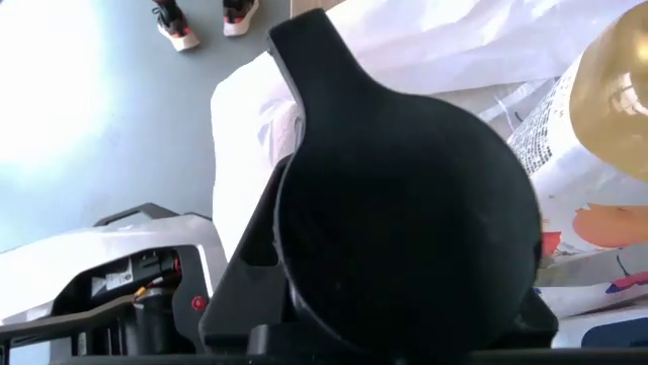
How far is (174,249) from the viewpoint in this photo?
2.445 ft

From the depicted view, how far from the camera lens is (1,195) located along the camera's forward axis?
1.05 m

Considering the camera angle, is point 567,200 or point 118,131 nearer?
point 567,200

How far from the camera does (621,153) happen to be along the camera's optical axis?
107mm

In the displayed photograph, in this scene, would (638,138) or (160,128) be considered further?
(160,128)

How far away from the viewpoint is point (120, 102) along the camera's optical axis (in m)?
1.22

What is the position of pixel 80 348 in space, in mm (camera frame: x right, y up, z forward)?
(-506, -349, 680)

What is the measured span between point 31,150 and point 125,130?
1.025ft

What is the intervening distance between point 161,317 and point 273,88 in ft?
2.19

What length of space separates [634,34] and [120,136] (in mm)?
1334

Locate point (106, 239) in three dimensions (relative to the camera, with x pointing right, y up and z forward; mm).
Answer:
(-504, -137, 763)

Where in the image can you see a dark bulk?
(406, 212)

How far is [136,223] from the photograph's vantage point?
805 millimetres

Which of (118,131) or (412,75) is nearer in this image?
(412,75)

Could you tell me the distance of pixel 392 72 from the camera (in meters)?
0.26

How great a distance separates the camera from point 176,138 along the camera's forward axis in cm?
115.8

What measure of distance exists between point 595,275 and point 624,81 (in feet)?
0.35

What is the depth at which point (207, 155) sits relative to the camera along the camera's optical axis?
1.13 metres

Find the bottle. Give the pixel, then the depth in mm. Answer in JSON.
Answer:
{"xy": [613, 91], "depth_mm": 109}
